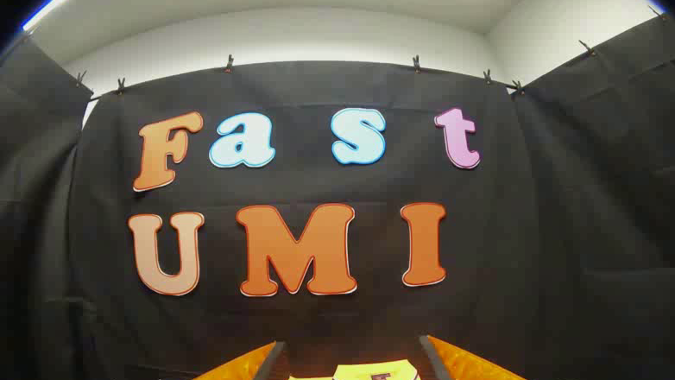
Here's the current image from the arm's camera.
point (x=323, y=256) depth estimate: 87.7 cm.
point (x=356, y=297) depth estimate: 85.5 cm.
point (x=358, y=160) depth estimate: 99.5 cm.
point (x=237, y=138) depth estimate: 95.9 cm.
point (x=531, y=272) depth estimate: 96.0 cm.
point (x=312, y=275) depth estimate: 85.6 cm.
